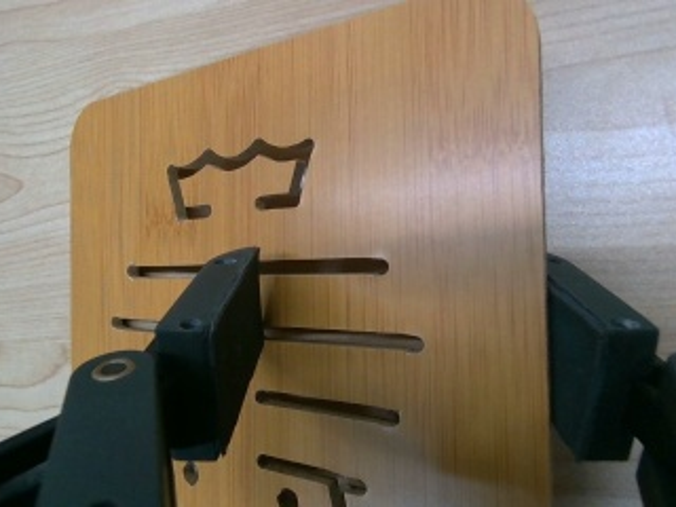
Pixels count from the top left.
Estimate how far from the lens pixel (x=138, y=336) is. Report lengths in centimetres.
12.7
Tell me the distance from the viewpoint to pixel (x=374, y=199). Report lengths in centimetres.
9.1
Depth to pixel (x=442, y=121), please. Report lengths in centimetres.
8.5
What's the z-distance of pixel (x=421, y=138) from the camera in centimetres?
8.7
Check whether the distance from the camera to pixel (x=383, y=415) is below 15 cm.
yes
Tell me the distance from the camera to pixel (x=267, y=62). Report lengths in centimetres.
10.2
Range to pixel (x=601, y=125) in centimetres?
10.0
